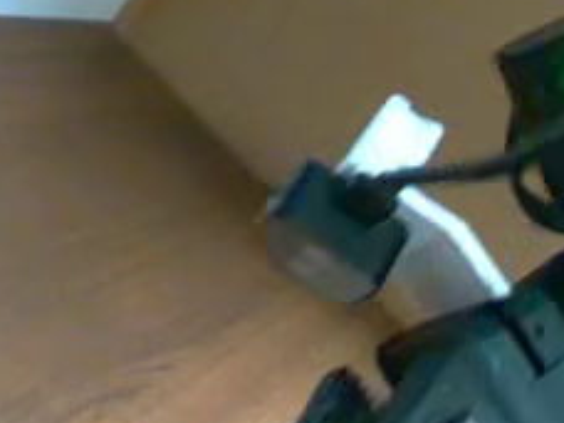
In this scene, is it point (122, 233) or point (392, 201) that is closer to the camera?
point (392, 201)

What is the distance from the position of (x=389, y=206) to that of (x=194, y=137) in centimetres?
73.8

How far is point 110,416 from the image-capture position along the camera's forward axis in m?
0.57

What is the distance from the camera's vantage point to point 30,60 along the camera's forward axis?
0.85 metres

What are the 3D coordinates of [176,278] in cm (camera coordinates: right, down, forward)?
(-9.3, 6.0, 73.7)

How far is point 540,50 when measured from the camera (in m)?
0.26

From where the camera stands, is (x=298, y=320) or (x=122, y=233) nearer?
(x=122, y=233)

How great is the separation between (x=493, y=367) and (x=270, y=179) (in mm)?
788

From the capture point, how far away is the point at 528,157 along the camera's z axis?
272mm

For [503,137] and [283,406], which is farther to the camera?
[503,137]

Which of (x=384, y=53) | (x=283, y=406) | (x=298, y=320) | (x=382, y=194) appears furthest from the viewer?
(x=384, y=53)

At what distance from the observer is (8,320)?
1.878 feet

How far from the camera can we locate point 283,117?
968mm

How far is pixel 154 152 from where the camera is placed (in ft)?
2.88

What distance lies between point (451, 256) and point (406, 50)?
67.0cm

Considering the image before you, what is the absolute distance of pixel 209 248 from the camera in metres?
0.81

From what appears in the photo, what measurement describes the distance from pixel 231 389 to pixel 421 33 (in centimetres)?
44.4

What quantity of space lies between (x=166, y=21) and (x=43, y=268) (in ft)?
1.57

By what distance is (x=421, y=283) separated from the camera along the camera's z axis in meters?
0.26

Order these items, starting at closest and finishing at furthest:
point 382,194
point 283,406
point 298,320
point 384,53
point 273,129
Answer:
1. point 382,194
2. point 283,406
3. point 298,320
4. point 384,53
5. point 273,129

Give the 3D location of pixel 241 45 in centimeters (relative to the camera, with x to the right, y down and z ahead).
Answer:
(-4.7, -20.1, 97.9)

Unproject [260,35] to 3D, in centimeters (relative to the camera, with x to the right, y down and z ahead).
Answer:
(-2.3, -21.1, 96.4)

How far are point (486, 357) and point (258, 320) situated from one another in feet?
1.87
